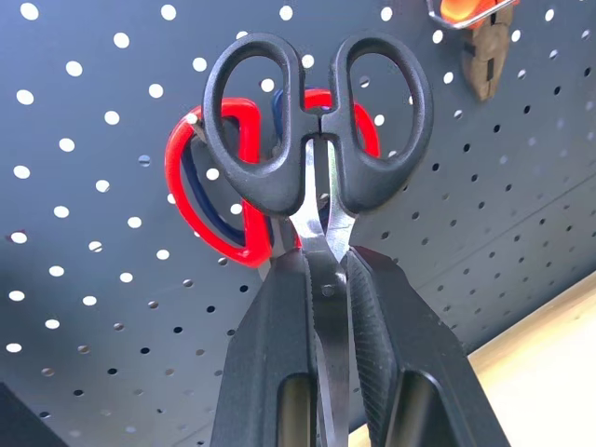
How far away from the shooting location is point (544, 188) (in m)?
0.259

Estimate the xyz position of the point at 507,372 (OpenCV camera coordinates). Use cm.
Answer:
(17.3, 12.1, 29.9)

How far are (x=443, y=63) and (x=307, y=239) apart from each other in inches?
5.66

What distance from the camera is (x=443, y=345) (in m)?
0.065

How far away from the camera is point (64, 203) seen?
16.2 cm

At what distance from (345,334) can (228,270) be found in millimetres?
113

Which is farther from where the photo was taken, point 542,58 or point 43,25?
point 542,58

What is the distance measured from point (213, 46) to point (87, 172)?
0.078 m

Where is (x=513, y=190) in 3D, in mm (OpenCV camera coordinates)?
(147, -24, 249)

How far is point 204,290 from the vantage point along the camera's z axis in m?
0.204

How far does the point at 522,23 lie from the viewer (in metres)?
0.191

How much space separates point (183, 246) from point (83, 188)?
53 mm

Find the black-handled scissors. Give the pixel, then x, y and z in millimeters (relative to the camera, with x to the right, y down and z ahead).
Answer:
(317, 129), at (5, -23, 88)

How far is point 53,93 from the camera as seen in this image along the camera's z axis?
0.470 ft

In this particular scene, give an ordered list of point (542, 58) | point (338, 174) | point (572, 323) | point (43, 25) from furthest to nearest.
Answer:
point (572, 323), point (542, 58), point (43, 25), point (338, 174)

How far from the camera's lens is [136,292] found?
192mm

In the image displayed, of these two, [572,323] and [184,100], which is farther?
[572,323]

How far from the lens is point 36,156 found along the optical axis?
15.1 centimetres
